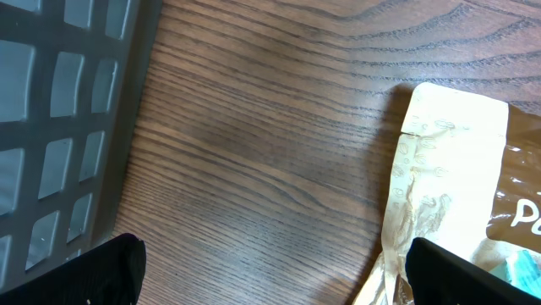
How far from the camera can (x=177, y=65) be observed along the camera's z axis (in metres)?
0.18

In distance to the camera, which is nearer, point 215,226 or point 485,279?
point 485,279

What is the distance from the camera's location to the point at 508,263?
121 millimetres

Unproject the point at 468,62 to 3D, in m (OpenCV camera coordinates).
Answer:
(0.108, -0.050, 0.149)

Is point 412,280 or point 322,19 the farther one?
point 322,19

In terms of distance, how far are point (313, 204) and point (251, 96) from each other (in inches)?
3.13

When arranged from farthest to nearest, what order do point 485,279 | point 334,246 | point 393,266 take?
point 334,246 > point 393,266 > point 485,279

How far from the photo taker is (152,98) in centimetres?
18.4

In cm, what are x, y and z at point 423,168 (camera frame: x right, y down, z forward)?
(7.1, 0.7, 12.8)

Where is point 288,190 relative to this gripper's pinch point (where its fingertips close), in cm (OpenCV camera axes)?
(1.2, -1.0, 8.4)

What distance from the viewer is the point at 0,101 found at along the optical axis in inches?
3.34

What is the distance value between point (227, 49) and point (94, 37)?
2.96 inches

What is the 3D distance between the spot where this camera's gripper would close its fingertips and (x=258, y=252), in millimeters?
101

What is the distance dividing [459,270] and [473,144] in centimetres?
7.8

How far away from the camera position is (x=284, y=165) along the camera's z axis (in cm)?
17.7

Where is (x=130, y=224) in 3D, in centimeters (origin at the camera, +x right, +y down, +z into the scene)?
(-10.6, 5.3, 20.4)

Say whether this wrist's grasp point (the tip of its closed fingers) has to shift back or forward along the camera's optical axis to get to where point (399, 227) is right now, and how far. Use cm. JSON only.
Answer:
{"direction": "forward", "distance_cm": 4.2}

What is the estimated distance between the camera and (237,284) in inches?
7.77

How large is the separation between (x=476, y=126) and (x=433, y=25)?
6.2 cm

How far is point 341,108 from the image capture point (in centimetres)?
16.5

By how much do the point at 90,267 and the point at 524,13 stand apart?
0.714 feet

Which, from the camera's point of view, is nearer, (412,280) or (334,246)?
(412,280)

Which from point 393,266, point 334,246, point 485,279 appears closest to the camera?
point 485,279

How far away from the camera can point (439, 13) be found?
0.485 ft

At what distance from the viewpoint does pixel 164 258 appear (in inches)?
8.04

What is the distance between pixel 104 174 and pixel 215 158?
65 millimetres

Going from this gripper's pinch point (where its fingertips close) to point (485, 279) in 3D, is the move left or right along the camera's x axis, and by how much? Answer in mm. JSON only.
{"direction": "right", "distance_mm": 52}
